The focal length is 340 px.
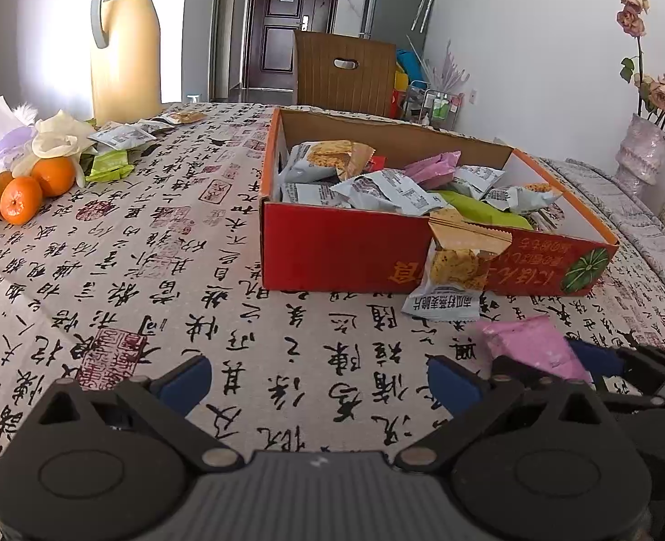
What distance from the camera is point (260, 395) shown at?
6.75 inches

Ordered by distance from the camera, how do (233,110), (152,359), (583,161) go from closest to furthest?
(152,359)
(233,110)
(583,161)

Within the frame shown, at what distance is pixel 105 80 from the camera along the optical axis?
0.424 m

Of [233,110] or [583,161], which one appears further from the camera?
[583,161]

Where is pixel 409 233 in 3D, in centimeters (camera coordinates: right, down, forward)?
(4.8, -2.3, 20.6)

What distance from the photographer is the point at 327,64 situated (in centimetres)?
103.7

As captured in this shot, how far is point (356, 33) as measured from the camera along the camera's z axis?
3.738 meters

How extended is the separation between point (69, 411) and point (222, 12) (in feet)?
13.645

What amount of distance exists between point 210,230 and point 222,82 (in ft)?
12.736

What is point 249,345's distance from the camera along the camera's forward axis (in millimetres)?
196

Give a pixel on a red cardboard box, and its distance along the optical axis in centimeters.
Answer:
(346, 250), 21.2 centimeters

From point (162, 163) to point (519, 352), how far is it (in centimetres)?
42.2

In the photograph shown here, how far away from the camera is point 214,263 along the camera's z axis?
24.6cm

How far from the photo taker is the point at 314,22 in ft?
11.967

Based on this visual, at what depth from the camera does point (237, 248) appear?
264 millimetres

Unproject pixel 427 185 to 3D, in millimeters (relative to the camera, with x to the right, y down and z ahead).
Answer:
(100, -89, 340)

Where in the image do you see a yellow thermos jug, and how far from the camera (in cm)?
[126, 45], 40.1 cm

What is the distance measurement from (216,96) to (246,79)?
0.989 m

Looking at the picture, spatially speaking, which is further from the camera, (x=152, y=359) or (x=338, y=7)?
(x=338, y=7)
